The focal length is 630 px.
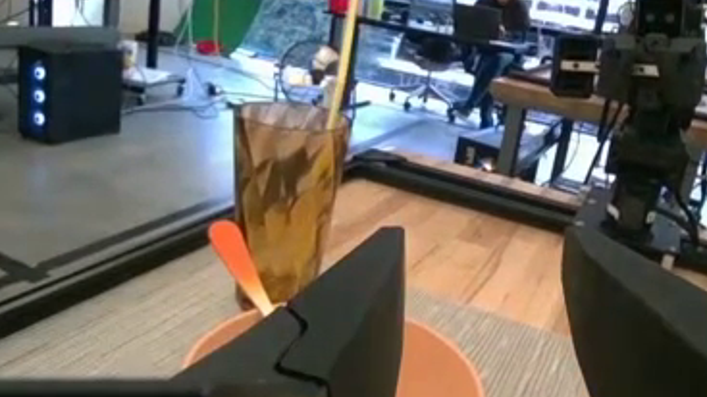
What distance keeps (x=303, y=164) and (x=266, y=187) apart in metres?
0.031

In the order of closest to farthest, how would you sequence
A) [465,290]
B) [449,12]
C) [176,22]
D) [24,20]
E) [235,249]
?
[235,249]
[465,290]
[24,20]
[449,12]
[176,22]

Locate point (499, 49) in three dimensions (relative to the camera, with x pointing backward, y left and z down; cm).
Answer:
(-390.5, -94.7, -96.6)

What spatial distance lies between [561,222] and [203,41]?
16.535 ft

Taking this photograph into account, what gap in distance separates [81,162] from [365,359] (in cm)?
334.2

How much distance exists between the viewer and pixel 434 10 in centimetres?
448.3

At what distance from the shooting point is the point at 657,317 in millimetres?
70

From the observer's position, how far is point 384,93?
4817 millimetres

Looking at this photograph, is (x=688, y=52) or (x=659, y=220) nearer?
(x=688, y=52)

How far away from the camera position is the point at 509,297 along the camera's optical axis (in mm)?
575

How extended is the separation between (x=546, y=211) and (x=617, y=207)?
0.294 ft

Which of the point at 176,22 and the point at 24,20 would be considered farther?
the point at 176,22

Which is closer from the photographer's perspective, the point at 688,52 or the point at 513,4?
the point at 688,52

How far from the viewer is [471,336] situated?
0.504 meters

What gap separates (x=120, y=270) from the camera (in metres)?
0.526

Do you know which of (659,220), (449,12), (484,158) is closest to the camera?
(659,220)

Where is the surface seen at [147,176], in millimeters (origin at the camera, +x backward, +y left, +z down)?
(-3088, 961, -112)

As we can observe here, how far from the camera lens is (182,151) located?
348.4cm

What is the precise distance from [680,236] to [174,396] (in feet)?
2.579

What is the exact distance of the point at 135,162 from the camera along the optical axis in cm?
324.1

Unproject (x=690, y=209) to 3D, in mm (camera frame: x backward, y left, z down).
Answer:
(-692, -396, 14)

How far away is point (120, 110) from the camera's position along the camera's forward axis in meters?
3.668

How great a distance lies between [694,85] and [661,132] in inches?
4.95
